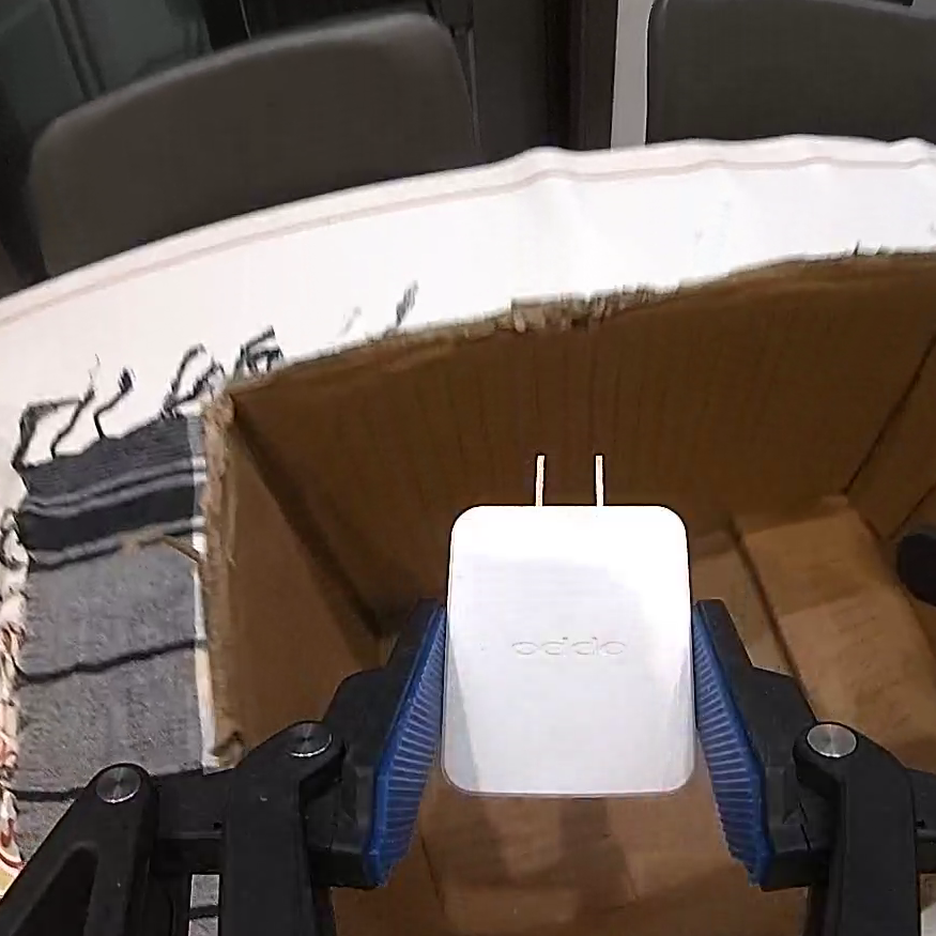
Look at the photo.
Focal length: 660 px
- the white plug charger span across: 4.2cm
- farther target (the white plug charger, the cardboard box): the cardboard box
